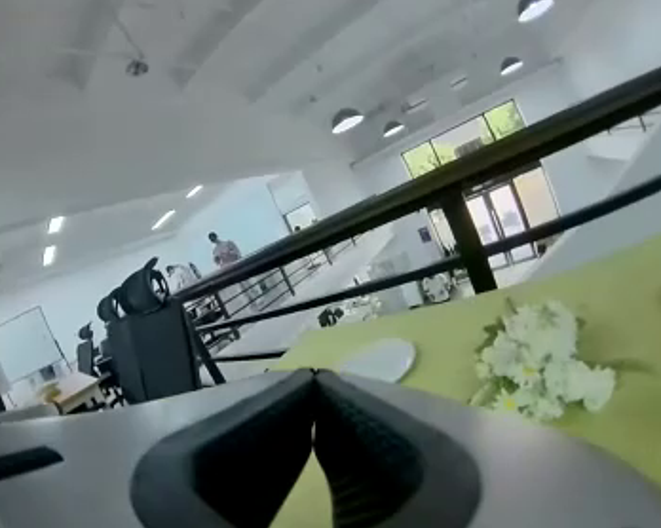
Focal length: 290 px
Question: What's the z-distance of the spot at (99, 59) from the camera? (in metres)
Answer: 2.01 m

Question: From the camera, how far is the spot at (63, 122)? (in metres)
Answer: 2.04 m

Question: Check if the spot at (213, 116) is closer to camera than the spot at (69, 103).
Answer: no

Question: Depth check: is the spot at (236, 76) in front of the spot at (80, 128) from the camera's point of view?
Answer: no

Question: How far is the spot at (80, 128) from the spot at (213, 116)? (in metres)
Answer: 1.95 m

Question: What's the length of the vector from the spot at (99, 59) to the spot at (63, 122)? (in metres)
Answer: 0.77 m

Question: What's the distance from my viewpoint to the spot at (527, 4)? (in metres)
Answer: 2.26 m

